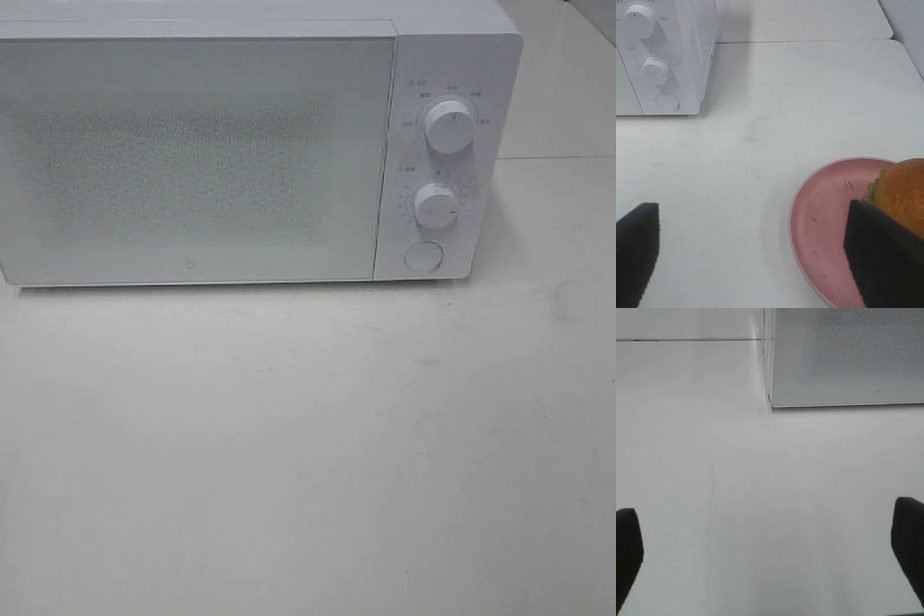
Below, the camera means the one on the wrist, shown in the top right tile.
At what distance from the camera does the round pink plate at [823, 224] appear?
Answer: 40 cm.
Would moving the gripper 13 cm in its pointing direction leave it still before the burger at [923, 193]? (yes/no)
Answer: Yes.
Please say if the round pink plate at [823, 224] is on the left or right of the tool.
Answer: Right.
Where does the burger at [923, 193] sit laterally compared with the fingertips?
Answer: Right: 17 cm.
